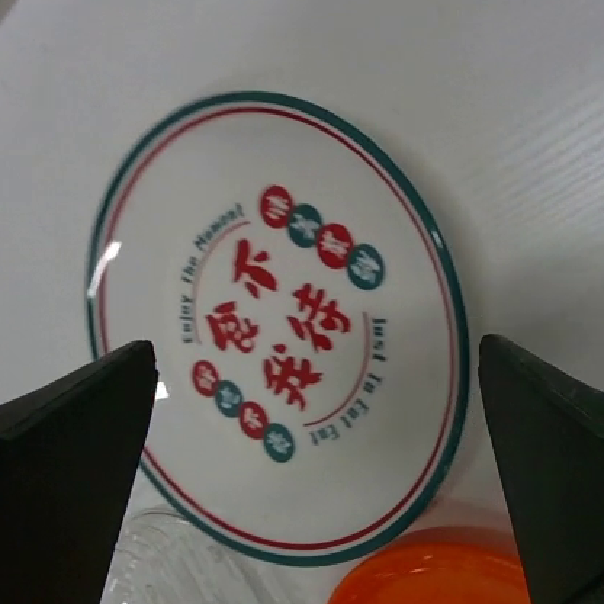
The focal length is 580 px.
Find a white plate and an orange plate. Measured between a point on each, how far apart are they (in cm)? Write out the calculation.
White plate: at (264, 243), depth ≈ 25.4 cm
Orange plate: at (442, 575), depth ≈ 22.0 cm
Gap across the image ≈ 14.9 cm
Depth gap = 25.4 − 22.0 = 3.4 cm
Distance = √(gap across the image² + depth gap²) = √(14.9² + 3.4²) = 15.3 cm
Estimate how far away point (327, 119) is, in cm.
22.8
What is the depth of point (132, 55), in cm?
28.5
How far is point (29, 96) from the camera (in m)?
0.332
